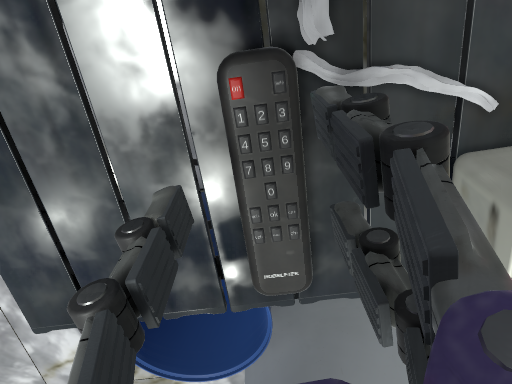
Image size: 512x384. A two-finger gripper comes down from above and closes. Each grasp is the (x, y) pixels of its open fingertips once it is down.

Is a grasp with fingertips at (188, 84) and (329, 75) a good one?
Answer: No

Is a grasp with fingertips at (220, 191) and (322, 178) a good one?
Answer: Yes

